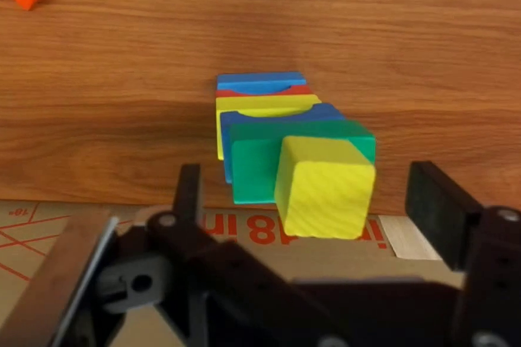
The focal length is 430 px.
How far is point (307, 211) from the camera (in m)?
0.156
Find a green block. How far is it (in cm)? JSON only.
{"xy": [254, 137], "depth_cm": 18.3}
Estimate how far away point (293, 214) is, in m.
0.157
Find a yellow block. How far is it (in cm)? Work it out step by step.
Location: (325, 173)
Endpoints: (320, 237), (328, 138)
Size in pixels = sqrt((328 - 320)^2 + (237 - 138)^2) = 99 px
True size ≈ 3.8 cm
Distance = focal length * true size / size in pixels = 430 * 3.8 / 99 = 16.5 cm
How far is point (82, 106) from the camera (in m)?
0.324
